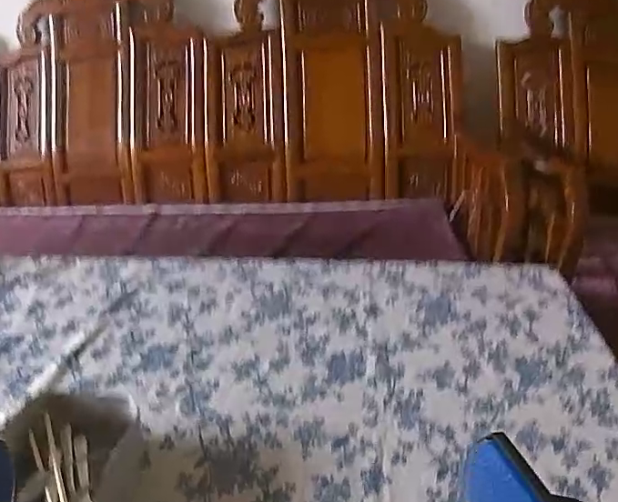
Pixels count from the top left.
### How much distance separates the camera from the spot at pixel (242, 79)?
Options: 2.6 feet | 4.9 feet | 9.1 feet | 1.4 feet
4.9 feet

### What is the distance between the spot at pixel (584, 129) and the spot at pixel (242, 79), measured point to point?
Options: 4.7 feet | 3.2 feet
3.2 feet

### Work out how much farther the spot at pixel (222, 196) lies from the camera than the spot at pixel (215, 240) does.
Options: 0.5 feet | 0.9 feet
0.9 feet

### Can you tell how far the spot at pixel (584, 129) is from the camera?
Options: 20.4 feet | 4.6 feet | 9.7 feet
4.6 feet

